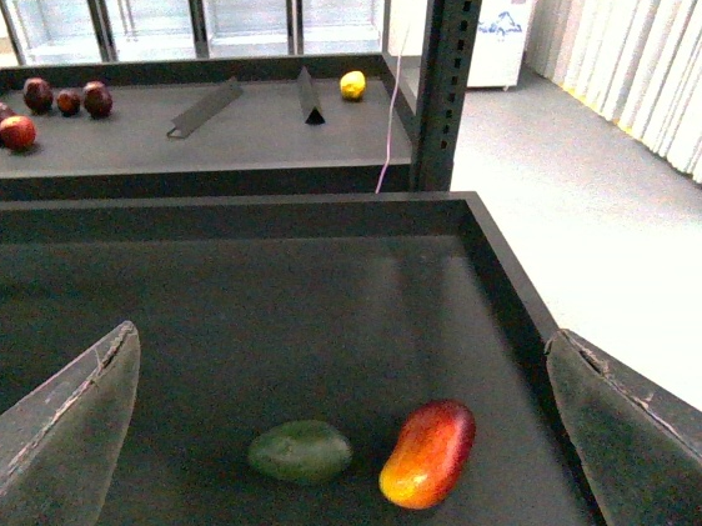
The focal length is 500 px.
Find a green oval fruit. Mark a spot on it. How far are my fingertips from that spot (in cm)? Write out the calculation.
Where the fingertips would meet: pixel (341, 344), depth ≈ 10.0 cm
Green oval fruit: pixel (300, 452), depth ≈ 46.5 cm
Forward = object depth - fingertip depth = 46.5 - 10.0 = 36.5 cm
Right of the fingertips ≈ -1.0 cm
Down from the fingertips ≈ 18.5 cm
Straight-line distance = sqrt(forward^2 + right^2 + down^2) = sqrt(36.5^2 + (-1.0)^2 + 18.5^2) = 40.9 cm
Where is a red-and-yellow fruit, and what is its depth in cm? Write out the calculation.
Pixel: (429, 452)
Edge pixels: (397, 439), (461, 469)
Size in pixels = sqrt((461 - 397)^2 + (469 - 439)^2) = 71 px
Actual size ≈ 6.2 cm
Depth = focal length * actual size / size in pixels = 500 * 6.2 / 71 = 43.7 cm
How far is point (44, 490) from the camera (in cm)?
6.9
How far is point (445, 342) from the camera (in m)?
0.640
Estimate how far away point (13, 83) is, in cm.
147.1
